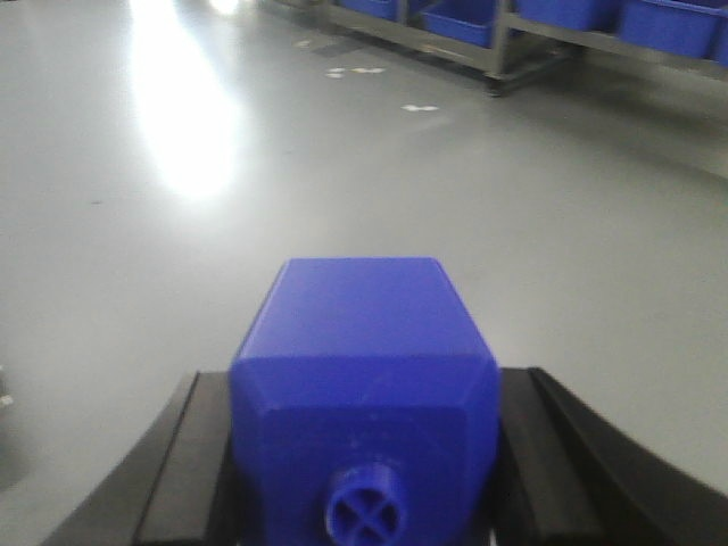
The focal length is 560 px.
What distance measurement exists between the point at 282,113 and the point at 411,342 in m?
2.732

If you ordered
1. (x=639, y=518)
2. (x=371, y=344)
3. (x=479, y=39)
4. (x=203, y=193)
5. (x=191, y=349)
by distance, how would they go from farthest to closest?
(x=479, y=39), (x=203, y=193), (x=191, y=349), (x=371, y=344), (x=639, y=518)

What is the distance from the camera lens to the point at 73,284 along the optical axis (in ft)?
5.640

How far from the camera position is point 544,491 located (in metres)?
0.085

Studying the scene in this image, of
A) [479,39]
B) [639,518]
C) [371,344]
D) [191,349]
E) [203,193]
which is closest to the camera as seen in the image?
[639,518]

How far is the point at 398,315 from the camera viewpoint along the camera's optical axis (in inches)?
4.26

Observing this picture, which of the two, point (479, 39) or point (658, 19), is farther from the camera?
point (479, 39)

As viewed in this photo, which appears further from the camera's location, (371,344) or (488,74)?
(488,74)

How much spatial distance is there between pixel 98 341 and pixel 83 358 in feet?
0.204

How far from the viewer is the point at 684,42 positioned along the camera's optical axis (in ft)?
6.564

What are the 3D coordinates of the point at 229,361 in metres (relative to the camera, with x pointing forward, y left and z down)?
(1.446, 0.345, 0.275)

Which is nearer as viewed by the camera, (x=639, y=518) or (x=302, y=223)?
(x=639, y=518)

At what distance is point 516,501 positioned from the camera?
89 mm

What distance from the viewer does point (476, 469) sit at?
9.2 cm

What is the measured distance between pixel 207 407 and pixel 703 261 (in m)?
1.921

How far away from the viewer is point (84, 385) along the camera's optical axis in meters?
1.401

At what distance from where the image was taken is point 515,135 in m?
2.431

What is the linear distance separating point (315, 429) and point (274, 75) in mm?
3238

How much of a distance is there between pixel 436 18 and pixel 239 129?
1202mm

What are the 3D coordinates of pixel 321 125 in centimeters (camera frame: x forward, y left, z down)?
(257.9, 19.5, -58.8)

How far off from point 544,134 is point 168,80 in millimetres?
2016

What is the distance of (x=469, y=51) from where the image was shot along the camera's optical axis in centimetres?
285.4

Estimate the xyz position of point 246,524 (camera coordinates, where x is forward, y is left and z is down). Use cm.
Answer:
(9.5, 2.0, 4.5)
